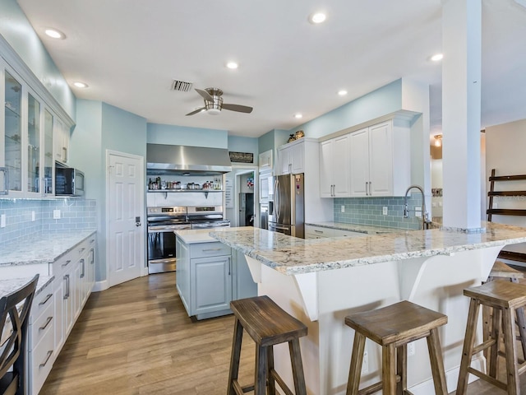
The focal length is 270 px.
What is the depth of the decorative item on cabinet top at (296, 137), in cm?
509.4
